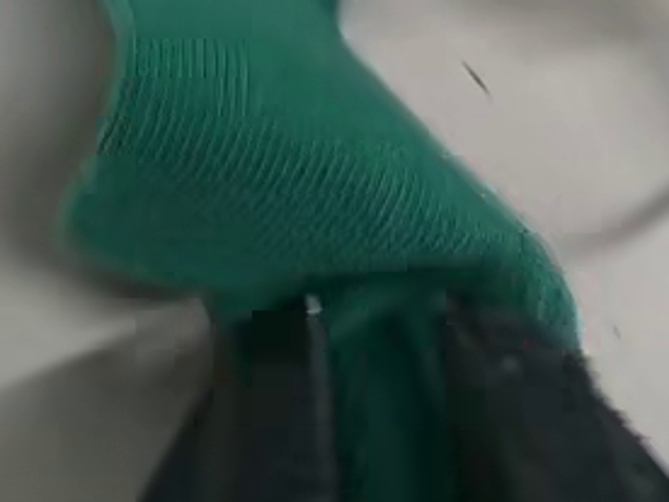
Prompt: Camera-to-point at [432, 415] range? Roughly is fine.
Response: 3 in

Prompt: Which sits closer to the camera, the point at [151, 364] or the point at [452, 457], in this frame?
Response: The point at [452, 457]

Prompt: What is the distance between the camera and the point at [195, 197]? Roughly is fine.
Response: 4 in

